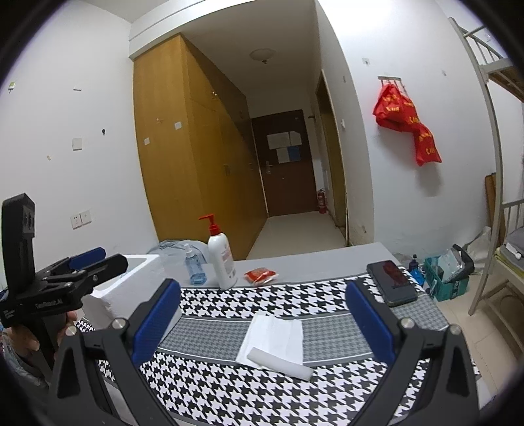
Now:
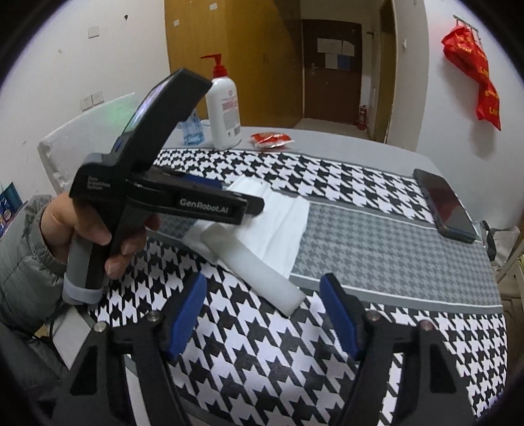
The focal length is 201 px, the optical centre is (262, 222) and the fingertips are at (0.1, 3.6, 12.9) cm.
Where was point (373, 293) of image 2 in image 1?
[348, 357]
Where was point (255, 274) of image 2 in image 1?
[285, 367]
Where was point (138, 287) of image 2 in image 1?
[216, 392]
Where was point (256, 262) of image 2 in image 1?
[283, 361]
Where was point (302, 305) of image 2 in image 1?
[313, 374]
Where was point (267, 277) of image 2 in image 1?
[291, 367]
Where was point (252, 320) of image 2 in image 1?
[291, 388]
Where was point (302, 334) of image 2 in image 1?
[318, 386]
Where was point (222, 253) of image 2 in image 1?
[263, 362]
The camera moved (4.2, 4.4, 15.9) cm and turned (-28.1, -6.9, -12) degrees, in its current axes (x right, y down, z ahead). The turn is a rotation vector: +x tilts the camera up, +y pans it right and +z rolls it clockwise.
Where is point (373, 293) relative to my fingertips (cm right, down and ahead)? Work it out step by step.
Match in image 1: (348, 357)
Lens distortion: too large to triangulate
Depth by eye ≈ 14.1 cm
Right of the camera ≈ 9.2 cm
Down from the camera ≈ 5.9 cm
From the fingertips = (right, down, depth) − fingertips = (9.2, 5.9, 14.1) − (0.1, 3.6, 12.9) = (9.1, 2.3, 1.2) cm
Would the fingertips close on that exact spot? no
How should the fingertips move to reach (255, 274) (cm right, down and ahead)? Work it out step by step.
Match in image 1: (285, 367)
Lens distortion: too large to triangulate
Depth by eye ≈ 15.4 cm
Right of the camera = (x − centre x) × depth / focal length = (255 − 262) × 15.4 / 201 = -0.5 cm
Down from the camera = (y − centre y) × depth / focal length = (274 − 222) × 15.4 / 201 = 4.0 cm
From the fingertips = (right, down, depth) − fingertips = (-0.5, 4.0, 15.4) − (0.1, 3.6, 12.9) = (-0.6, 0.4, 2.5) cm
Would the fingertips close on that exact spot? no
